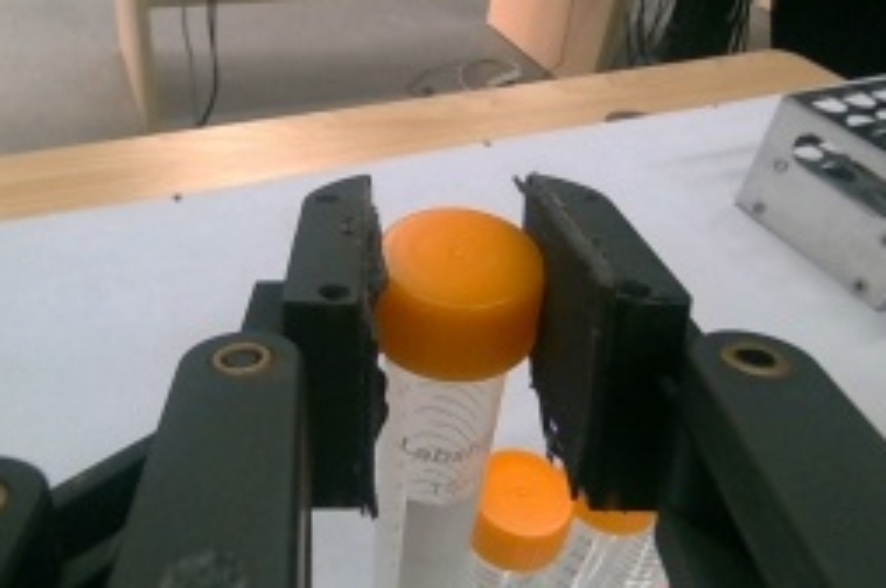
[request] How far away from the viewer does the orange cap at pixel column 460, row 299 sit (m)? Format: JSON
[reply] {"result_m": 0.096}
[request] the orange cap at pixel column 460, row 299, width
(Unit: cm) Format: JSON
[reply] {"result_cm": 1.9}
